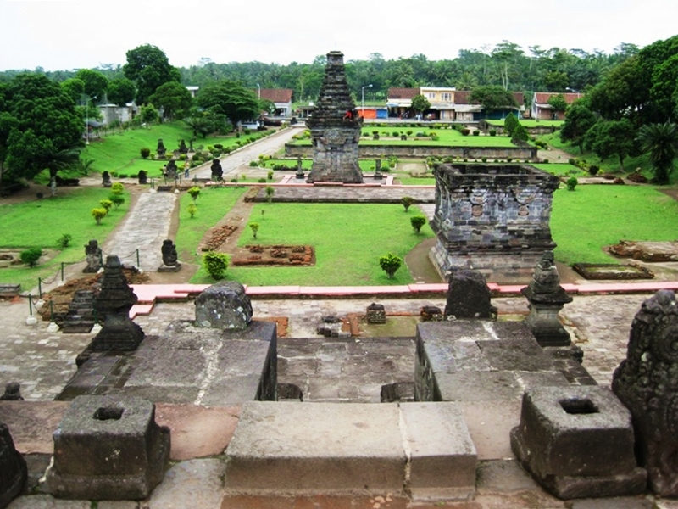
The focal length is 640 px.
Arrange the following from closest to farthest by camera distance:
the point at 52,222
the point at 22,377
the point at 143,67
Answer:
the point at 22,377 < the point at 52,222 < the point at 143,67

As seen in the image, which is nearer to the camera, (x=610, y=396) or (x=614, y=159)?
(x=610, y=396)

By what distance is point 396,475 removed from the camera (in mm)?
4359

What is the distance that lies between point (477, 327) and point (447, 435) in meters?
3.04

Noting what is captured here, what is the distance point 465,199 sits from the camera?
1648 centimetres

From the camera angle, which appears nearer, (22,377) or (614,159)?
(22,377)

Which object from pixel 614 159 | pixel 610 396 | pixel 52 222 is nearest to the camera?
pixel 610 396

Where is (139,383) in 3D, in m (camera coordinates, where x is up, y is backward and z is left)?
(-1.27, -6.31, 1.98)

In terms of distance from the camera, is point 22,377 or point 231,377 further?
point 22,377

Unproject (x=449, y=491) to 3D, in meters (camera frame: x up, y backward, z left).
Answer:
(-1.63, -4.38, -0.76)

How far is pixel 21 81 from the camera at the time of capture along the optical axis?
1153 inches

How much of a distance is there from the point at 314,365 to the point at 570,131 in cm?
4322

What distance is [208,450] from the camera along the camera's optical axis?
485cm

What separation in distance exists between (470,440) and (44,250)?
1896cm

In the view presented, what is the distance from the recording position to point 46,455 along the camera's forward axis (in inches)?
187

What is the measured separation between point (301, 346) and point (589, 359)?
544 cm

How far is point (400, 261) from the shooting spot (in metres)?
17.4

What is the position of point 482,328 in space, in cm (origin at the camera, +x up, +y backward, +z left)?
(-87, -745, -168)

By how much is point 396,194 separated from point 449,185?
1346 centimetres

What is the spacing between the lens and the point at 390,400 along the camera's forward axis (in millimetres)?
8570

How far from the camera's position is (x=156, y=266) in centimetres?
1873

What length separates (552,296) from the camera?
9.92 metres

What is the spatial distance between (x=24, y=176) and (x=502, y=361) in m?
27.6
